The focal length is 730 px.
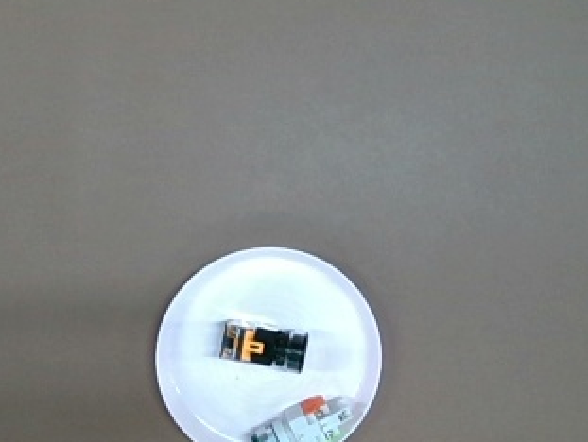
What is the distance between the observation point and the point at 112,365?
0.598 meters

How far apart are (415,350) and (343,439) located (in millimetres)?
97

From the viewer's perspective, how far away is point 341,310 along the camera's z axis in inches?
24.15

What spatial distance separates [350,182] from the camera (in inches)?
24.33

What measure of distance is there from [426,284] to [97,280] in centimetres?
27.4

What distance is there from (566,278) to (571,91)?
0.152 metres

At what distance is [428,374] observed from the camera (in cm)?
62.5

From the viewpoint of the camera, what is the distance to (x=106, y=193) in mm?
598

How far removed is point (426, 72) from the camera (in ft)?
2.045

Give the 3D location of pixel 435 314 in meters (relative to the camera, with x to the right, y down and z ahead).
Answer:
(0.117, 0.080, 0.625)

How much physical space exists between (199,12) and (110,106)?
0.341ft

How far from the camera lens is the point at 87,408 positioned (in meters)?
0.596

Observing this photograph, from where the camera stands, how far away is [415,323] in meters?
0.624

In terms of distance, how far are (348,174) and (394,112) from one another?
62mm

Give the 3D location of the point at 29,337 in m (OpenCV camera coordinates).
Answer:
(-0.223, 0.097, 0.591)

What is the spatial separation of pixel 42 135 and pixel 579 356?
1.591 feet

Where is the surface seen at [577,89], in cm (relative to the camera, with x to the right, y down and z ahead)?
(22.7, -10.4, 63.6)

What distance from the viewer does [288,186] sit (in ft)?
2.010
